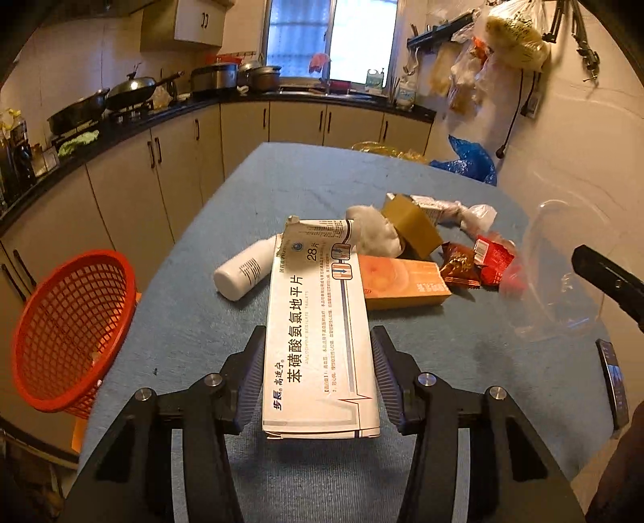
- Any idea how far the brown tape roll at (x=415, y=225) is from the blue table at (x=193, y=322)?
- 0.216 meters
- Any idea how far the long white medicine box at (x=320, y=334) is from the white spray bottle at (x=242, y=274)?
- 0.096 meters
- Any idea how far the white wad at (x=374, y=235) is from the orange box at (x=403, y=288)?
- 0.055 meters
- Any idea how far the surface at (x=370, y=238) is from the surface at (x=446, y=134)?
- 1.365 meters
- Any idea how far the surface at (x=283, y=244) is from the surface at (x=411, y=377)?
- 0.093 meters
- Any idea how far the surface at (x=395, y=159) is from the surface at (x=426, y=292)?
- 0.469 meters
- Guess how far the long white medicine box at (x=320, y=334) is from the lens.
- 0.113 meters
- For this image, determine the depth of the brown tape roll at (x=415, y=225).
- 0.226 meters
